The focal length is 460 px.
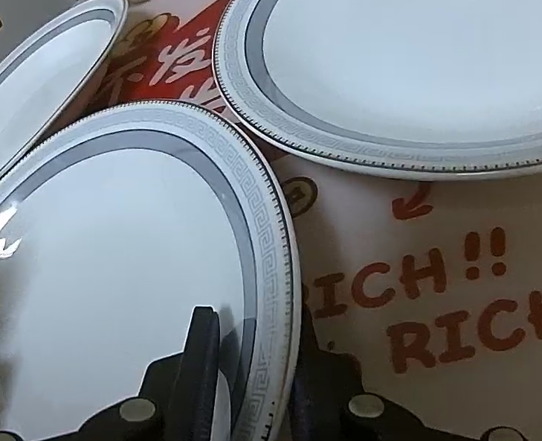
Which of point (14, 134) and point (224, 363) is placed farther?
point (14, 134)

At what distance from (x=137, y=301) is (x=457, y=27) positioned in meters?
0.157

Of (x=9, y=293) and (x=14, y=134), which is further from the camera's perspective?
(x=14, y=134)

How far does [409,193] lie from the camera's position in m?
0.137

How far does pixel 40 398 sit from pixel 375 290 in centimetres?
12.4

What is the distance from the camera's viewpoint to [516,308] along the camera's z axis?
4.14 inches

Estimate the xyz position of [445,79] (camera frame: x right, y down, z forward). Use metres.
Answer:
(0.062, -0.049, 0.147)

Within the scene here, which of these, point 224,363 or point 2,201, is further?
point 2,201

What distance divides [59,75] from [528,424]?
1.097ft

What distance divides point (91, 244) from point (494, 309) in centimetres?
14.4

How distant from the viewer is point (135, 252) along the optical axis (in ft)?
0.521

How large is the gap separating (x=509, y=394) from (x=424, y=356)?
0.025m

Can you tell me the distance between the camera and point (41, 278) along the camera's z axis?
17.5 centimetres

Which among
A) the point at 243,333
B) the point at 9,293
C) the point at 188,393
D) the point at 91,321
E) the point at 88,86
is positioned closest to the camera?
the point at 188,393

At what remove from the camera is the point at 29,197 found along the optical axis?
18.9cm

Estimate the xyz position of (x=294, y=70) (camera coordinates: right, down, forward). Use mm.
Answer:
(9, -58, 172)

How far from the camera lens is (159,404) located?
8.0 cm

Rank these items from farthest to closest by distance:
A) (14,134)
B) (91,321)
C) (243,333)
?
1. (14,134)
2. (91,321)
3. (243,333)

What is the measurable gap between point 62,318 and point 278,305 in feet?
0.335

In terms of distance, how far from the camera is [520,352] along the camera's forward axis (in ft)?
0.325

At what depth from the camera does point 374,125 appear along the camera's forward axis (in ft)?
0.475

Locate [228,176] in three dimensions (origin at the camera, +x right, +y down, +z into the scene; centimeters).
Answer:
(-1.3, -1.3, 13.5)

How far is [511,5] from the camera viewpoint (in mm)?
148
